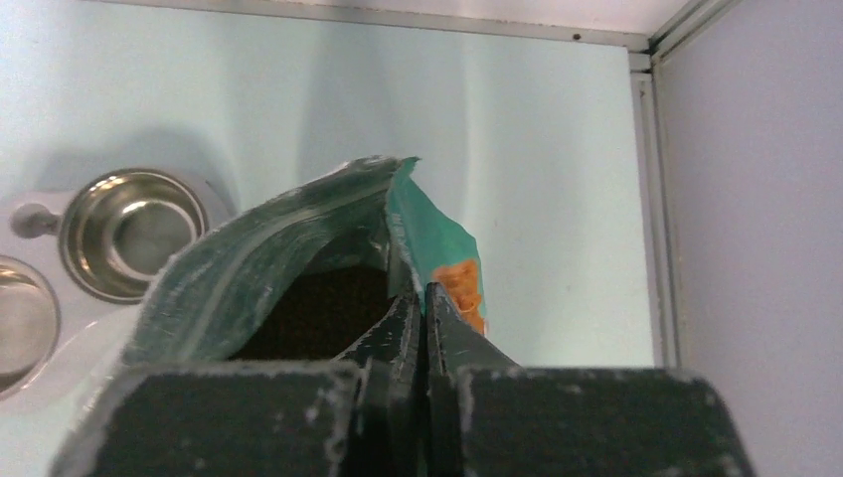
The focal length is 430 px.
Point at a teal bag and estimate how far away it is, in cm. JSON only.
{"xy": [358, 218], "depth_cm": 13.8}
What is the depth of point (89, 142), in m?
0.462
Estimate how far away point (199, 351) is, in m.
0.123
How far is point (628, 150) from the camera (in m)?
0.557
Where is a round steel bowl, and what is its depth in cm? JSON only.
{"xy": [135, 216], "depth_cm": 43.9}
